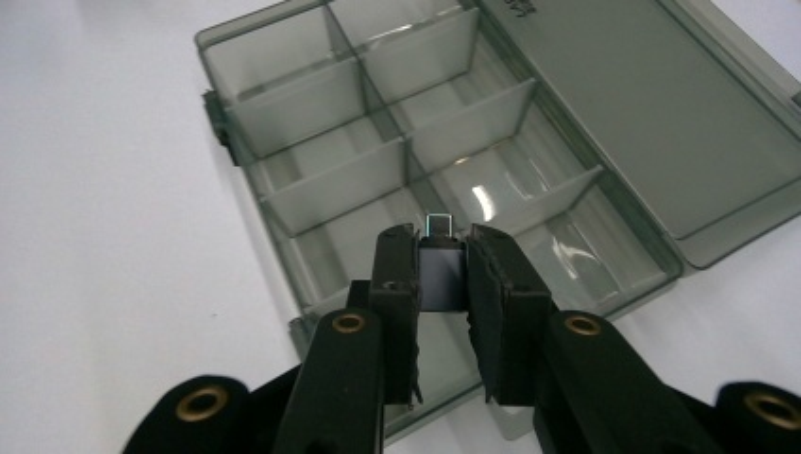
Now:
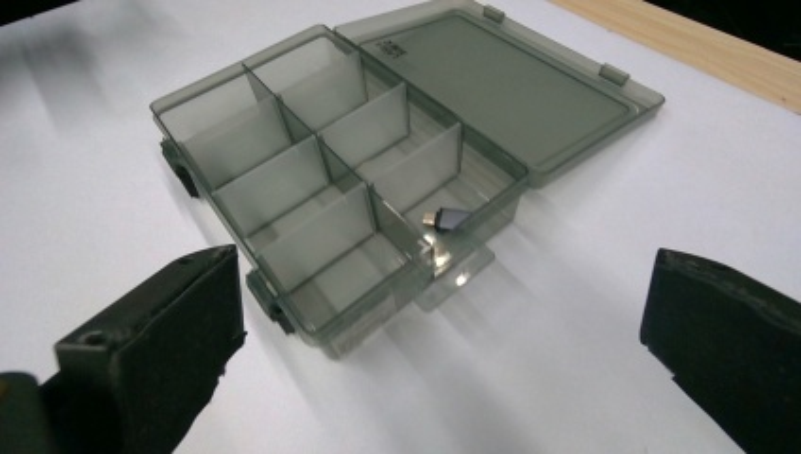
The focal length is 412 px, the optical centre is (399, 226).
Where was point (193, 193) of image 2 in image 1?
[236, 163]
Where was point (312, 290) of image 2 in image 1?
hidden
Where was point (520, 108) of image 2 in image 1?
[669, 128]
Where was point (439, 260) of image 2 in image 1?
hidden
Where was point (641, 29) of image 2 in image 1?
out of view
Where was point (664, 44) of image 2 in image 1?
out of view
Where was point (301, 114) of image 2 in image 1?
[384, 81]
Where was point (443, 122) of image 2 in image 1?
[573, 145]
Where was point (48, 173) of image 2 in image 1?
[72, 84]
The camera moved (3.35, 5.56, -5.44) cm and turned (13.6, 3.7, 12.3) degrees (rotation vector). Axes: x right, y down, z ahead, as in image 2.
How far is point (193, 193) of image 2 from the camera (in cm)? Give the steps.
Same point in image 1: (236, 163)
Lens distortion: small
Without the rotation = (236, 163) rotated by (-13.6, -3.7, -12.3) degrees = (205, 301)
Shift in y = 301 - 193 = 108 px
Pixels from centre = 301 - 226 = 75 px
Depth = (focal length × move down - pixels from centre × move ahead) / shift = (412 × 5.56 - 75 × (-5.44)) / 108 = (2290.72 - (-408)) / 108 = 2698.72 / 108 = 25.0 cm
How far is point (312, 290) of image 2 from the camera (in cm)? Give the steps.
Same point in image 1: hidden, so can't triangulate
Depth ≈ 21.9 cm
